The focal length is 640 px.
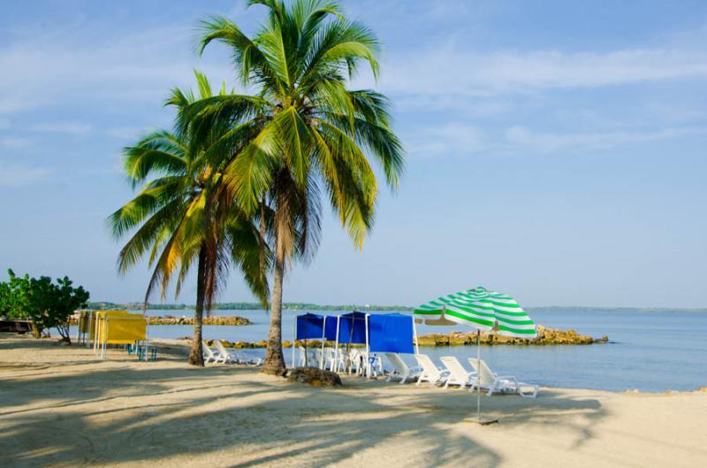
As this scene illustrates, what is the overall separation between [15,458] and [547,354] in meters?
41.8

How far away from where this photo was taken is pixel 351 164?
15.8 m

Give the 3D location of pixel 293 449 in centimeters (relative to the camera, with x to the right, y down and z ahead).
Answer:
(-75, 272, 811)

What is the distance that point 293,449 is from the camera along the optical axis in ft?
26.6

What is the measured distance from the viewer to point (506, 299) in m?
10.8

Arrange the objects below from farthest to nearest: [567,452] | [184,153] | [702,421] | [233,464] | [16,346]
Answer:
1. [16,346]
2. [184,153]
3. [702,421]
4. [567,452]
5. [233,464]

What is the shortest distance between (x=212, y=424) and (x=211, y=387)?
403 cm

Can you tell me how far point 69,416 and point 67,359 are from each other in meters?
11.1

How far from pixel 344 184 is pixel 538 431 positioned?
25.5 ft

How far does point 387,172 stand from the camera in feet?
53.2

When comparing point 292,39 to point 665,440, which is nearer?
point 665,440

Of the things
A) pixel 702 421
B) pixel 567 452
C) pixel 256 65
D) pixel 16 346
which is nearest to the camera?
pixel 567 452

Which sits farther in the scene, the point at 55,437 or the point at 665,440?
the point at 665,440

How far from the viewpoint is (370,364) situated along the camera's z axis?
62.6 ft

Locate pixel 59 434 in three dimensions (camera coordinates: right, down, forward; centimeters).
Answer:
(-377, 257, 825)

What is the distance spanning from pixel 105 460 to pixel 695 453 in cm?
791

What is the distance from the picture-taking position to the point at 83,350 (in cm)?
2392

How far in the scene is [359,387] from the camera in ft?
52.2

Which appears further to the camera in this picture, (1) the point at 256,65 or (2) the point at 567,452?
(1) the point at 256,65

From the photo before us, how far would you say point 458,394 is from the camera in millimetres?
15039

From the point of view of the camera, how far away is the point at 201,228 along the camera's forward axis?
17.4 meters

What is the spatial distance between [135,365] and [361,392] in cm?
712

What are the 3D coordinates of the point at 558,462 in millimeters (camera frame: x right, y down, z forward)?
(2582, 2878, 8117)
